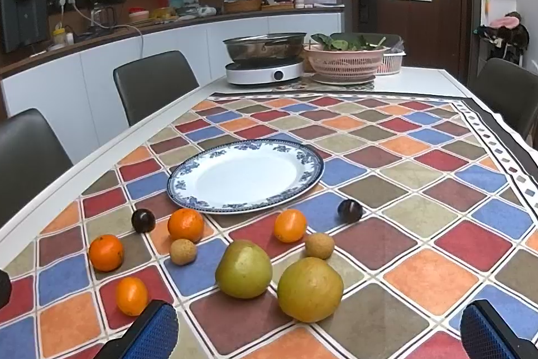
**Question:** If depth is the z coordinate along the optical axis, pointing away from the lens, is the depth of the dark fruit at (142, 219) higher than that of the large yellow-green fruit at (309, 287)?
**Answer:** yes

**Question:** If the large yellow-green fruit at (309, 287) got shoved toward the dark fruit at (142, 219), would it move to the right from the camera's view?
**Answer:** no

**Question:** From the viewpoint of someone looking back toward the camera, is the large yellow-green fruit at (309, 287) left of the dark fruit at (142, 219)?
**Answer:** yes

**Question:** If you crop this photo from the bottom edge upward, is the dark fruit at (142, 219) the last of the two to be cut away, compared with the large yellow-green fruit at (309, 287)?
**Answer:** yes

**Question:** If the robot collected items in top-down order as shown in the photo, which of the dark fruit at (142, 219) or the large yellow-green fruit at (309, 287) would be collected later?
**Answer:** the large yellow-green fruit

